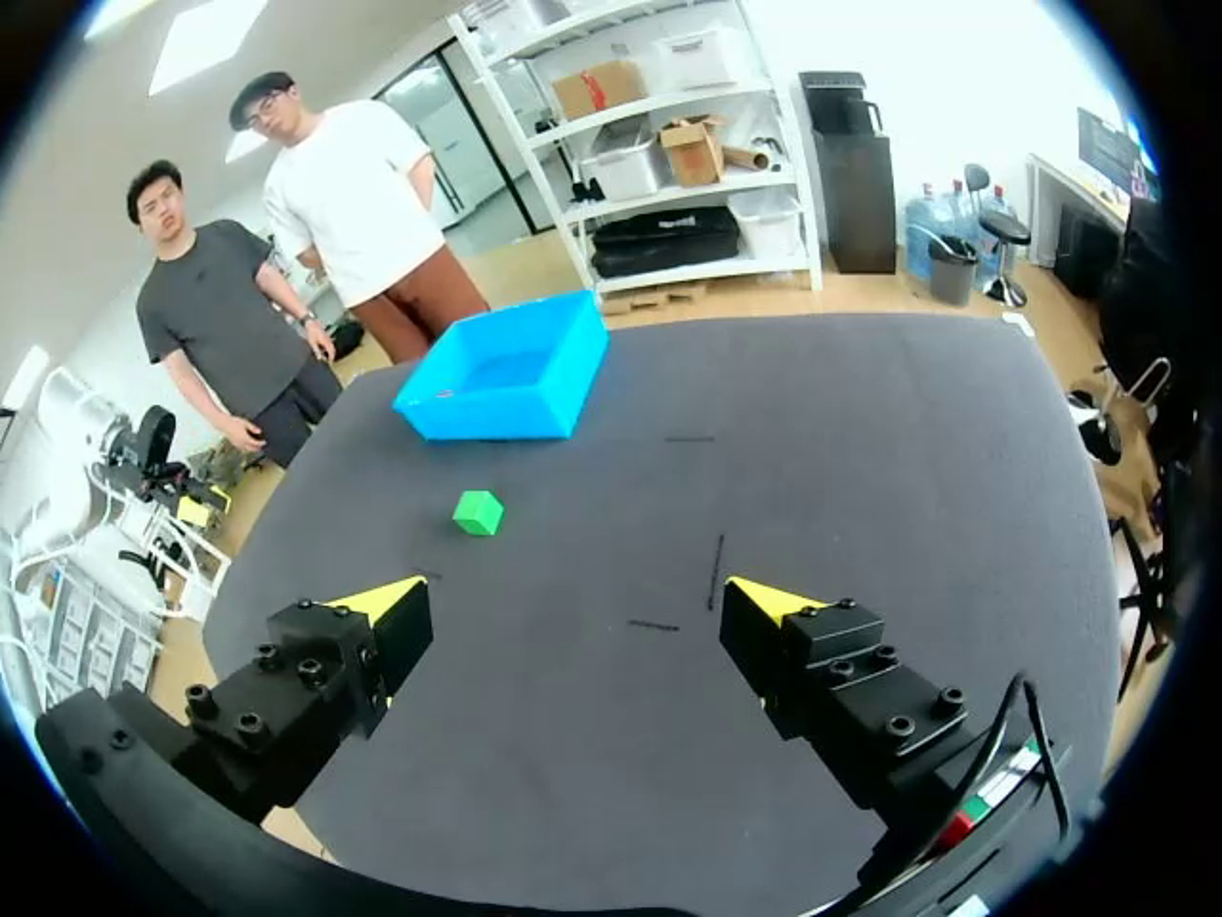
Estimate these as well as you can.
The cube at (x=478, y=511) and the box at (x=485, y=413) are 108 millimetres apart.
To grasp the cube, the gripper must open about 43 millimetres.
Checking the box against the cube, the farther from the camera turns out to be the box.
